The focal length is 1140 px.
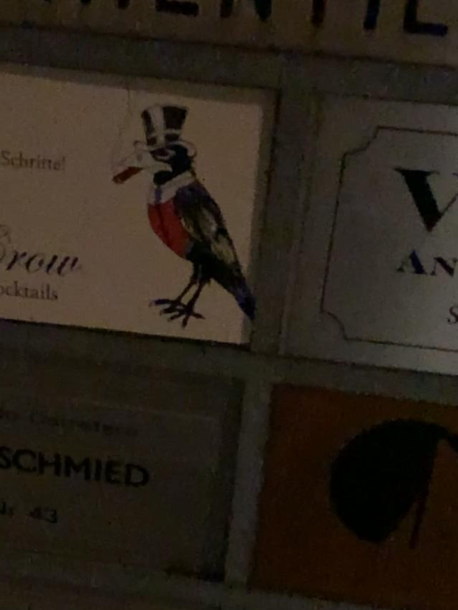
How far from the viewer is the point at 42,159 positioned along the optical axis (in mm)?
778

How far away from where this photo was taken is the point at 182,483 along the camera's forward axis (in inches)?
34.3

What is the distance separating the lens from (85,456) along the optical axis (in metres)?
0.87

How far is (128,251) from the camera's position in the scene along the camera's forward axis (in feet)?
2.62

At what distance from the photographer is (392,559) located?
86 centimetres

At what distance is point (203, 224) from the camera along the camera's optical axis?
30.9 inches

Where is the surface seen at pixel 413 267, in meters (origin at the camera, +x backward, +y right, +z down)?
(-0.77, 0.12, -0.02)

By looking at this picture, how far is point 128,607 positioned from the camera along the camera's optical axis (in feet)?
2.99

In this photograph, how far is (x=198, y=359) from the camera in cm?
83

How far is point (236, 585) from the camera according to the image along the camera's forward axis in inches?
34.8
